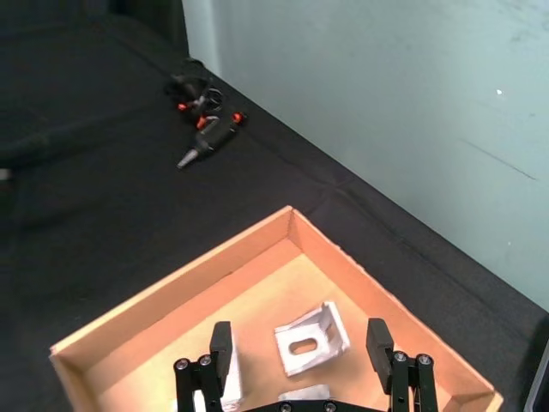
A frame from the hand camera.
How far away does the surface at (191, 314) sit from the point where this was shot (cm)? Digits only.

26.6

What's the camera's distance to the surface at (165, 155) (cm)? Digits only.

38.6

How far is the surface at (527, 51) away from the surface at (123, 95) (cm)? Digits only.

53.8

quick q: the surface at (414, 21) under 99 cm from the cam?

yep

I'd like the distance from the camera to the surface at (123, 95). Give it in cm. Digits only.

45.5

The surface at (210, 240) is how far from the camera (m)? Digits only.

0.316

